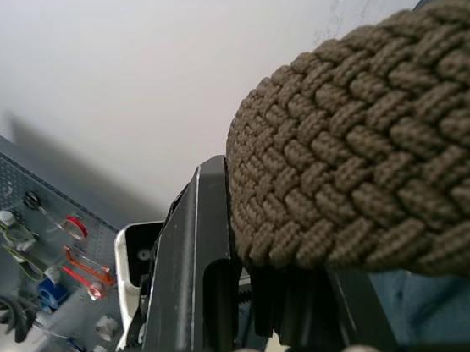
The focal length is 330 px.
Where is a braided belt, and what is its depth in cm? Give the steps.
Position in the image: (364, 183)
Endpoints: (362, 26), (362, 266)
Size in pixels = 266 - 26 = 240 px
True size: about 4.2 cm
Distance from the camera = focal length * true size / size in pixels = 330 * 4.2 / 240 = 5.8 cm
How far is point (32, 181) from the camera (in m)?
1.006
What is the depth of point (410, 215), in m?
0.049
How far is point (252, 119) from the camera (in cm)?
6.8
